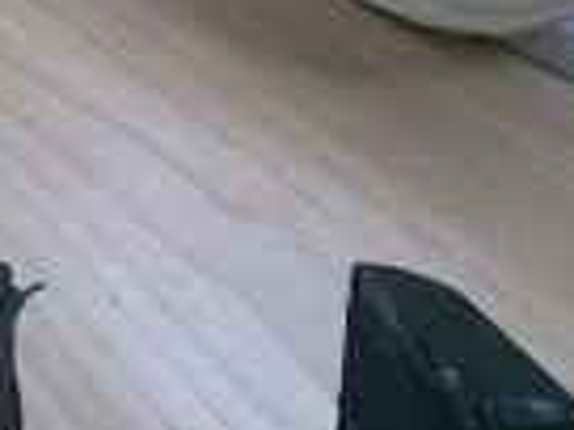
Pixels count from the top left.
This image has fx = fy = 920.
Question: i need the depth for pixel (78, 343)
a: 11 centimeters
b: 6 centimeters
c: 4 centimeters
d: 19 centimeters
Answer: d

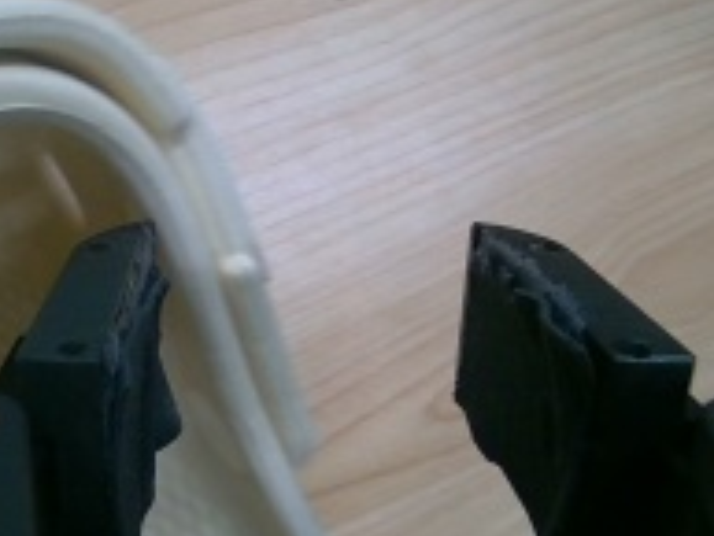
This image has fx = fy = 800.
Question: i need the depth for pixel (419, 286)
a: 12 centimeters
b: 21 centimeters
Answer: b

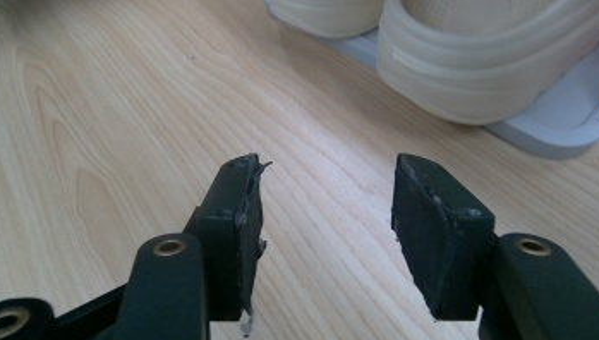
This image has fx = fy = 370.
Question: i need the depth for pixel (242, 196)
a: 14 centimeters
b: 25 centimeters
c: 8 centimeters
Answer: c

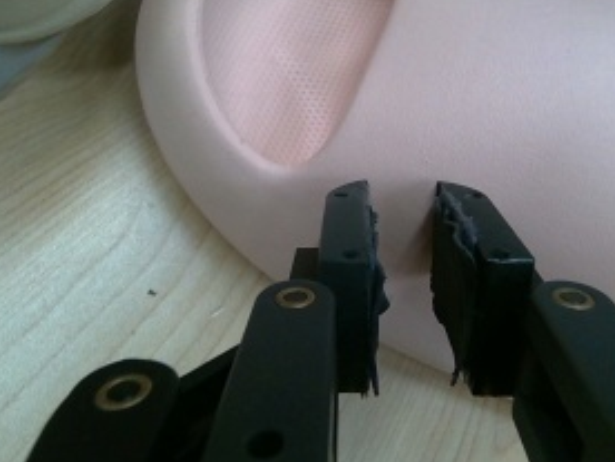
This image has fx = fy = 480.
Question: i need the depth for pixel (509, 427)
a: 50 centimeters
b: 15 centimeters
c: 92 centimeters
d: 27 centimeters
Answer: b

